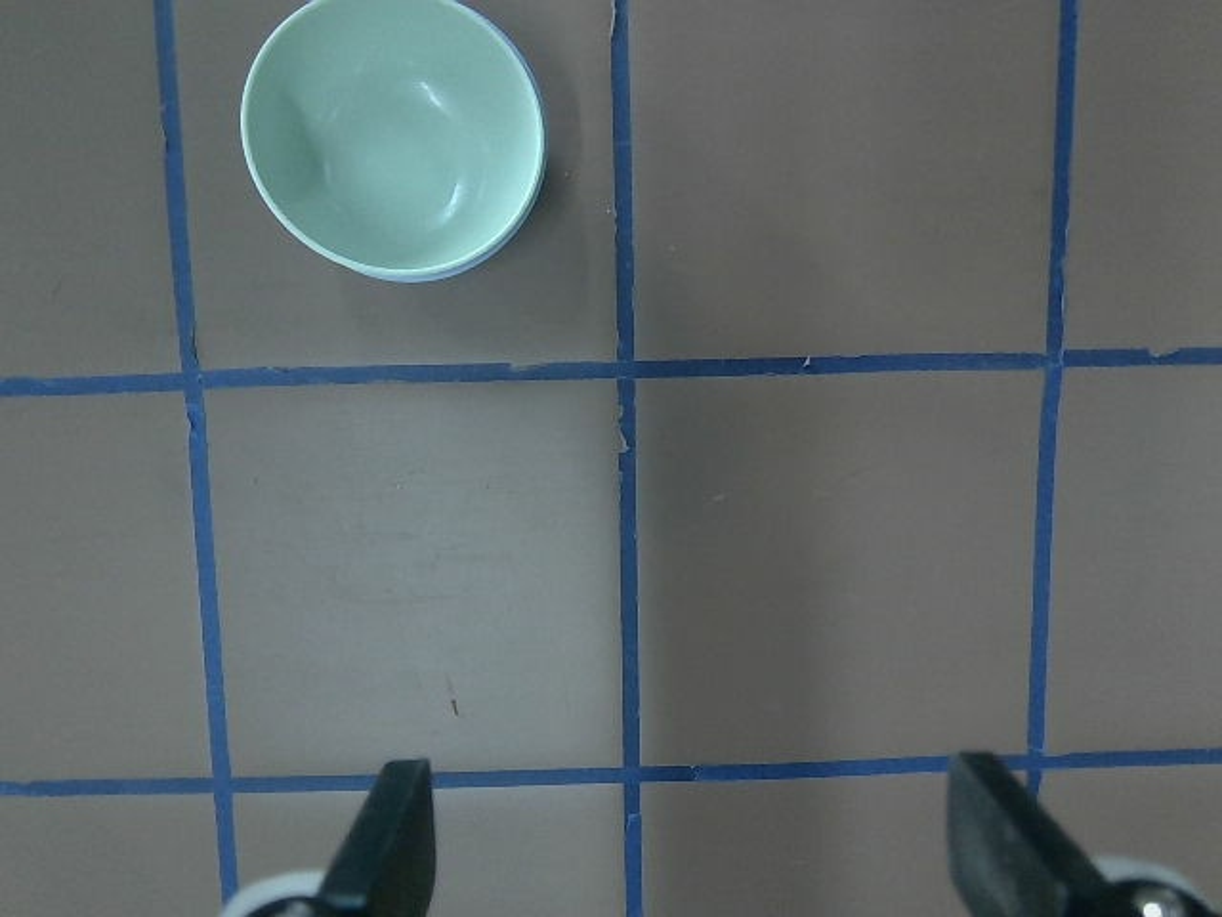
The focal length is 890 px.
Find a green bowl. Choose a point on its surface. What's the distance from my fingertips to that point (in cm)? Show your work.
Where the fingertips would meet: at (684, 779), depth ~ 16.0 cm
Green bowl: at (392, 113), depth ~ 46.1 cm
Forward = object depth - fingertip depth = 46.1 - 16.0 = 30.1 cm
Right of the fingertips ~ -12.9 cm
Down from the fingertips ~ -23.9 cm
Straight-line distance = sqrt(forward**2 + right**2 + down**2) = sqrt(30.1**2 + (-12.9)**2 + (-23.9)**2) = 40.5 cm
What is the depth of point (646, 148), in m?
0.48
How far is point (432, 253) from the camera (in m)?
0.46
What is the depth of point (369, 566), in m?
0.51
